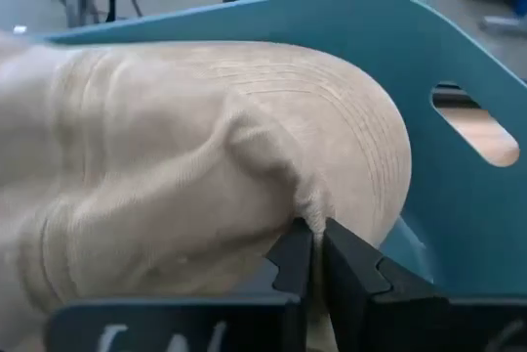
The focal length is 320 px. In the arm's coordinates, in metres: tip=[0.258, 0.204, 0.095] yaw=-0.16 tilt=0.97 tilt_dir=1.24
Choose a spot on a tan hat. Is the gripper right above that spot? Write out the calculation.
Tan hat: at (169, 166)
Going straight down, the gripper lands at: (316, 234)
Error right in the image ≈ -0.052 m
Error up in the image ≈ 0.016 m
Image right, in the arm's axes = (cos(yaw), sin(yaw)) = (cos(-0.16), sin(-0.16)) = (0.987, -0.159)
Image up, in the arm's axes = (-sin(yaw), cos(yaw)) = (0.159, 0.987)
Move = error right × image right + error up × image up = -0.052 × (0.987, -0.159) + 0.016 × (0.159, 0.987) = (-0.049, 0.024) m
Goal = tip + move = (0.258, 0.204) + (-0.049, 0.024) = (0.209, 0.228) m
Length of the move = √((-0.049)² + 0.024²) = 0.055 m
Lined up (within 0.02 m)? 0.055 ≥ 0.02, so no
